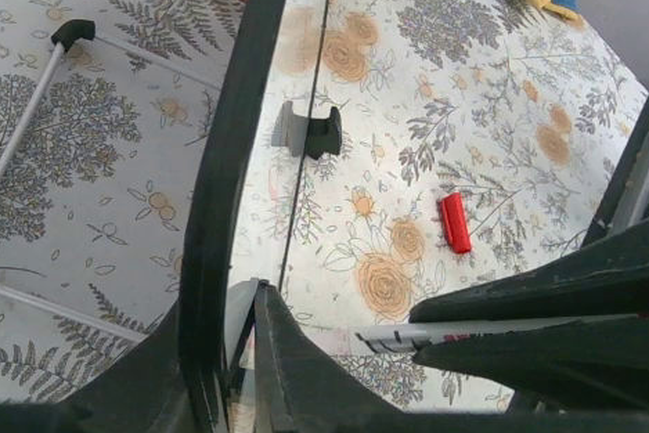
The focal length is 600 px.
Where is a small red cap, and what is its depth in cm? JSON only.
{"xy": [454, 222], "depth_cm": 39.5}
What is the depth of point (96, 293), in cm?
27.1
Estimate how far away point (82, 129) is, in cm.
30.1
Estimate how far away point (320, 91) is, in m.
0.395
